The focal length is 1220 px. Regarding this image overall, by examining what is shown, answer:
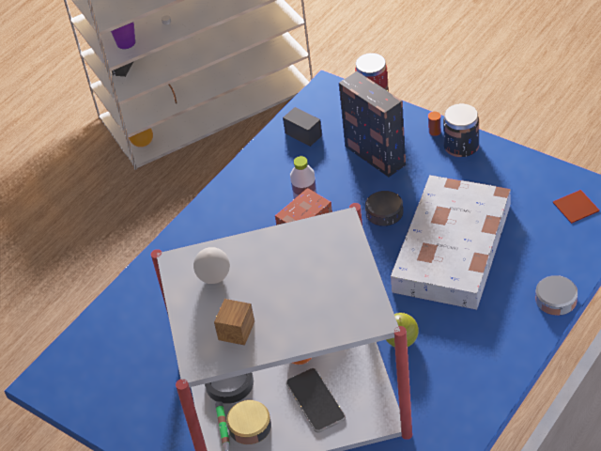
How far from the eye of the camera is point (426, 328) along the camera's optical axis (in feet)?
8.335

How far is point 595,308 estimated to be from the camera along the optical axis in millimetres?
3477

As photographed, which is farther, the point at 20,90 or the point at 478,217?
the point at 20,90

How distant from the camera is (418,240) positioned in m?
2.638

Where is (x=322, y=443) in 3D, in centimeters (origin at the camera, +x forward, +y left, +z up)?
(235.9, -4.3, -41.9)

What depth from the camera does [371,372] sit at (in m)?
2.460

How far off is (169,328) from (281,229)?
0.429 meters

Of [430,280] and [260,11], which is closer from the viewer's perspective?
[430,280]

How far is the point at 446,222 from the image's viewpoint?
2665 millimetres

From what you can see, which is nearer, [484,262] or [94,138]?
[484,262]

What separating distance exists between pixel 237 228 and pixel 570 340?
113.5 cm

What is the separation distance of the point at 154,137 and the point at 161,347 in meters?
1.672

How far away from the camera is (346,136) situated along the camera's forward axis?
2.904 meters

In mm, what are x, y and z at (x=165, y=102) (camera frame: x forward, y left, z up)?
(4045, 446, 405)

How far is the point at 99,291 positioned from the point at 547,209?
153.7 centimetres

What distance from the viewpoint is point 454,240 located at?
262.7cm

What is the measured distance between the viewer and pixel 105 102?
4076 mm

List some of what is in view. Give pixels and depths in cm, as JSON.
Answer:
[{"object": "box", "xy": [452, 241], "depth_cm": 262.4}]
